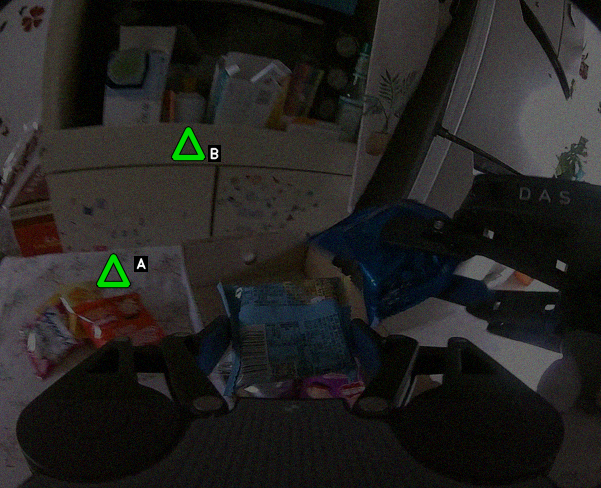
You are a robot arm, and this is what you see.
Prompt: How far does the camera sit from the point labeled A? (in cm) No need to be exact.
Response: It's roughly 35 cm from the lens.

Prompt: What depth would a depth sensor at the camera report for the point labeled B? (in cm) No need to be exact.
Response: That's 34 cm.

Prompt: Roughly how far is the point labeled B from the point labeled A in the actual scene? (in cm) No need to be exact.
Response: Just about 21 cm.

